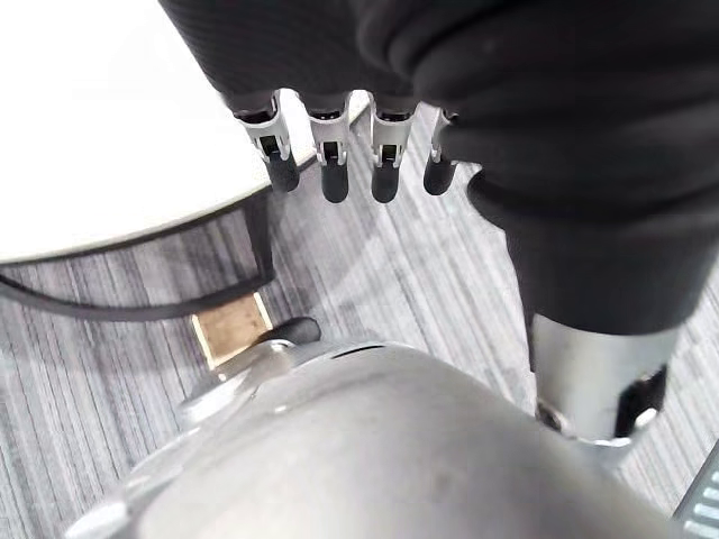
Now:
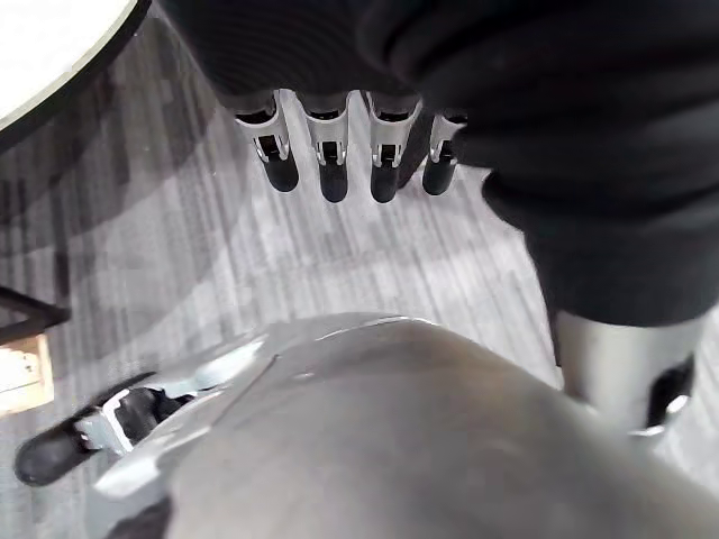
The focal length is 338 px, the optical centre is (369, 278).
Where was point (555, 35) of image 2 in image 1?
on the gripper
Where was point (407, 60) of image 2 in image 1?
on the gripper
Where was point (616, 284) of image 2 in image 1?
on the gripper
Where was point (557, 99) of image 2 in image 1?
on the gripper
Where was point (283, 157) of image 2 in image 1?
on the gripper
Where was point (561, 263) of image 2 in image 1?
on the gripper
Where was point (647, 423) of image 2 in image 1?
on the gripper
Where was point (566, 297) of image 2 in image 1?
on the gripper
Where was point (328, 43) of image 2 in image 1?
on the gripper
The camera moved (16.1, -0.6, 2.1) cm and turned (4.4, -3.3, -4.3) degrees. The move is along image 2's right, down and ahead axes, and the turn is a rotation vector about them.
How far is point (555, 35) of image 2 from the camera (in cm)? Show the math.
Match in image 1: it moves with the camera, so can't triangulate
Depth by eye ≈ 5.3 cm
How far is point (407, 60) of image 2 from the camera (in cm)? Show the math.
Match in image 1: it moves with the camera, so can't triangulate
Depth by eye ≈ 5.8 cm
